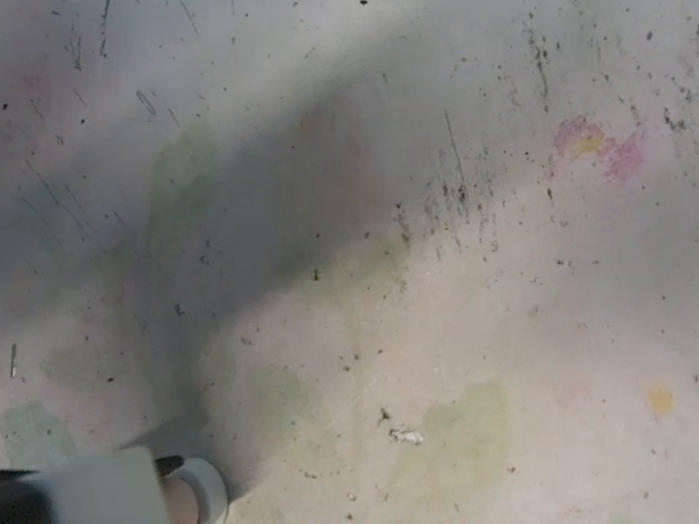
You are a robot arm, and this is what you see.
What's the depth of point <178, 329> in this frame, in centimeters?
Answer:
about 25.5 cm
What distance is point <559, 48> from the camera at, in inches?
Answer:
about 6.6 in
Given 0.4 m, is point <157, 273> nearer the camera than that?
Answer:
yep
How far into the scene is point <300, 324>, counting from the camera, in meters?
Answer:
about 0.223 m
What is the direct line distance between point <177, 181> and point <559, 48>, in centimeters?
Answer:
about 15.1 cm
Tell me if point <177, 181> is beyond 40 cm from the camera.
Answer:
nope
